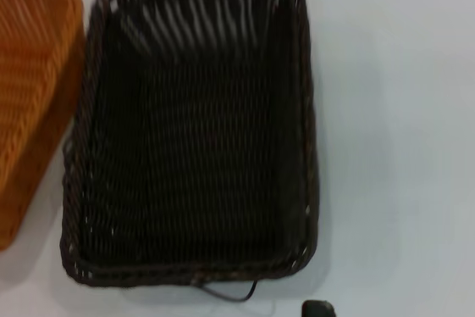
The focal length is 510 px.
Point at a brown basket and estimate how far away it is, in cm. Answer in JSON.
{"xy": [42, 34], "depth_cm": 56.5}
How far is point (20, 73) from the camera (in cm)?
57.4
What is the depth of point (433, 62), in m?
0.513
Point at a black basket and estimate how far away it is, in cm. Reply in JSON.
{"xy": [190, 178], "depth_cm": 49.4}
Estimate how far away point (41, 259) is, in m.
0.495
